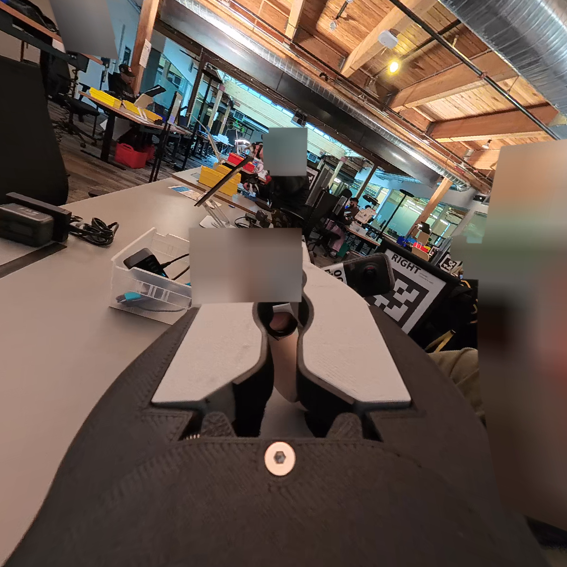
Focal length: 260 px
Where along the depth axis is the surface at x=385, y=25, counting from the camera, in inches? About 128.2 in
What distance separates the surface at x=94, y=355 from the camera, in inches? About 15.3 in
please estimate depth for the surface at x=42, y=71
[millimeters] About 2248 mm
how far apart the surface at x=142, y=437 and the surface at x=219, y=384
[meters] About 0.019 m
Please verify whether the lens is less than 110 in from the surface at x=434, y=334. Yes
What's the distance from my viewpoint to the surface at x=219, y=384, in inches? About 2.7 in
